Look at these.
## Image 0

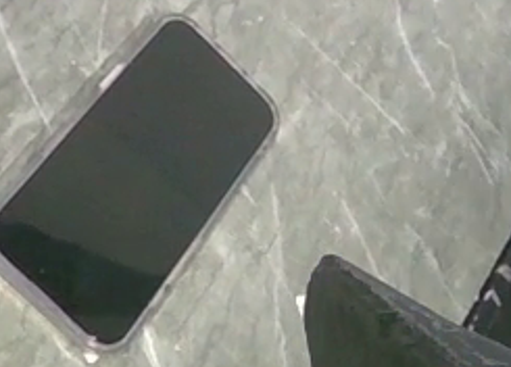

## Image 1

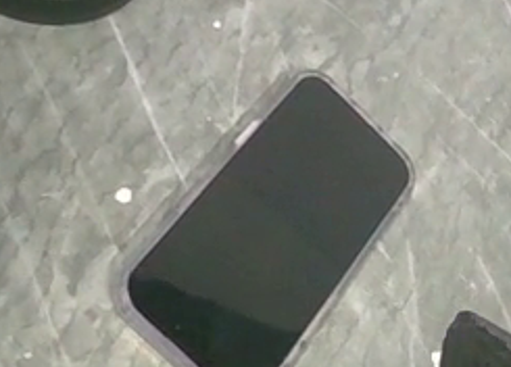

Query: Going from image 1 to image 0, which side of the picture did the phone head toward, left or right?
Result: left
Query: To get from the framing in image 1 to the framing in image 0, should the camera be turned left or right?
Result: right
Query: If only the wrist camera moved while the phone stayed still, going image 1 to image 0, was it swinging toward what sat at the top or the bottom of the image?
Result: the bottom
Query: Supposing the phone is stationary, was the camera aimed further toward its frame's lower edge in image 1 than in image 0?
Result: no
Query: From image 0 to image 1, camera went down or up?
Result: up
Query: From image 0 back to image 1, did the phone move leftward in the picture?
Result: no
